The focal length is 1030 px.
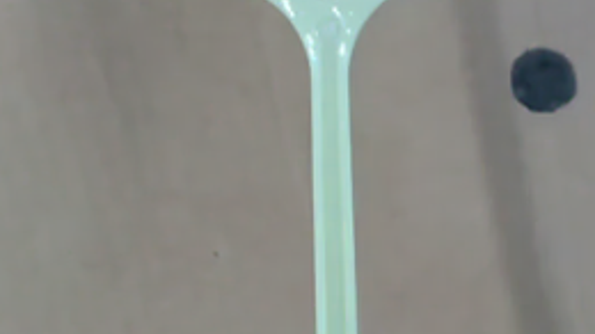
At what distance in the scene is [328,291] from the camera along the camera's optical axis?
168 mm

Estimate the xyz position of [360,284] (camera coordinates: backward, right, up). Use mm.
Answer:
(-347, 21, -40)

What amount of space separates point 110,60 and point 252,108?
0.046 meters

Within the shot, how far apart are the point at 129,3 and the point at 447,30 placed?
10.0 cm

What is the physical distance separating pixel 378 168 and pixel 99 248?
0.310 feet

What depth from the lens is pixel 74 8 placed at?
326 mm

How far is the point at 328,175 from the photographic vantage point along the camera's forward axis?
0.567ft

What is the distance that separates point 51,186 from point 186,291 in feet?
0.179

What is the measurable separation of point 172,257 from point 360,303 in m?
0.065

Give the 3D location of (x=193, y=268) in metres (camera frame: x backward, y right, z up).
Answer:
(-0.341, -0.034, -0.034)

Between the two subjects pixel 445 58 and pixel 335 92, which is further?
pixel 445 58

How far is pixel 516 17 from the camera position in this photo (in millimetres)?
338

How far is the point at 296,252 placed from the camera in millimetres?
344

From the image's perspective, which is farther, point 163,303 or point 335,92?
point 163,303

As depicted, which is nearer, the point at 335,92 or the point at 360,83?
the point at 335,92

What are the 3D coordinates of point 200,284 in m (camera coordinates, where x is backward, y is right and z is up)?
(-0.342, -0.032, -0.039)

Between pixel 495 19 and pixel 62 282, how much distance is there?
0.538 feet

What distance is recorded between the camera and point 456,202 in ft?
1.134

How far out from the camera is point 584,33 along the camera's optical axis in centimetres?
34.1

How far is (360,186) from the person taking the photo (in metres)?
0.342

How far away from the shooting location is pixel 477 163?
1.129 ft
